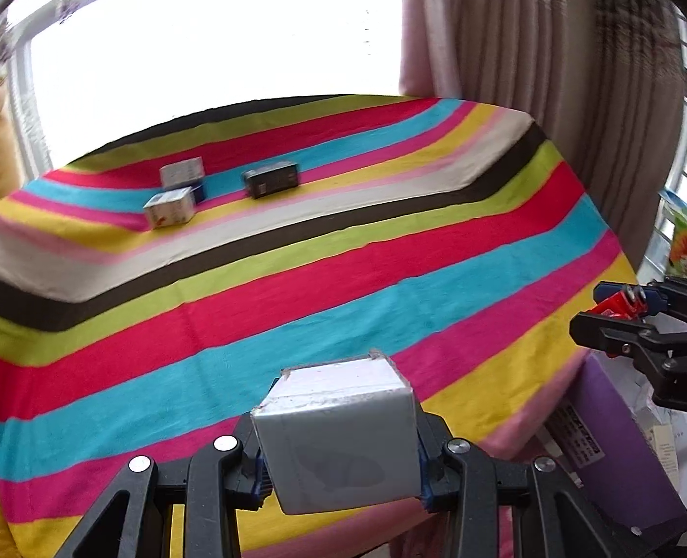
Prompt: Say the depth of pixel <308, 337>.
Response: About 22 cm

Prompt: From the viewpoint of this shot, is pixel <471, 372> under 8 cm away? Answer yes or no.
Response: No

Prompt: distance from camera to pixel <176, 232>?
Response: About 36 cm

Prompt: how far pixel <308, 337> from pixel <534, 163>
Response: About 46 cm

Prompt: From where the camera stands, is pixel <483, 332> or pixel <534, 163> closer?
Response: Pixel <483, 332>

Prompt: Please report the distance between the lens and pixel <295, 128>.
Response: About 52 cm

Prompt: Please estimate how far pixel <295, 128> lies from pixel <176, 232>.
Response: About 31 cm

